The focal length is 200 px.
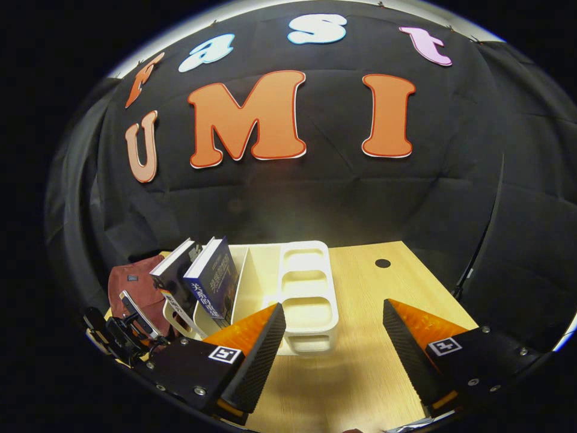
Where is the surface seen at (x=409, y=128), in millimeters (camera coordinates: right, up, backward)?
(331, 296, -419)

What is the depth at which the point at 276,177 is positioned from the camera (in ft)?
1.790

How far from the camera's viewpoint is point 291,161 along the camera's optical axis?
0.515 meters

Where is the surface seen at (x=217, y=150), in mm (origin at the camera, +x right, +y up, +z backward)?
(-214, 215, -510)

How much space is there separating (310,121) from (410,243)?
2.026 ft

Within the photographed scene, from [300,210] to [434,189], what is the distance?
0.460 m

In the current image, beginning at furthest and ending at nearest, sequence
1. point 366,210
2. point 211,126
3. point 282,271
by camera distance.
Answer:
point 366,210 > point 211,126 > point 282,271

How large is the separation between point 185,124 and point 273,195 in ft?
1.302

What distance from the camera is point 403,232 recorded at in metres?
0.617

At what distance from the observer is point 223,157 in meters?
0.523

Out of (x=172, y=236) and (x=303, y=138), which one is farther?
(x=172, y=236)

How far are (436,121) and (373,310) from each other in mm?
653

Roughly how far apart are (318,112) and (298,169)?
0.624ft

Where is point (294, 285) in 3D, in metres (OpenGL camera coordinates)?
(0.007, -0.149, -0.350)

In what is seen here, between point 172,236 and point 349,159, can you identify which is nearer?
point 349,159

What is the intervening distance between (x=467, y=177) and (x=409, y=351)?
0.707 m

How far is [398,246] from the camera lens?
0.639 m

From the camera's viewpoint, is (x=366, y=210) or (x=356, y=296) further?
(x=366, y=210)

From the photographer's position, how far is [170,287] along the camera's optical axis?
27.2cm

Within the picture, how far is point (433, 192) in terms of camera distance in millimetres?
505

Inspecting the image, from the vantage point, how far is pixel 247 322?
11.5cm

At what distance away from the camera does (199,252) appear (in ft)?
1.290

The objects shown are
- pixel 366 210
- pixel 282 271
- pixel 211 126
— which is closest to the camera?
pixel 282 271
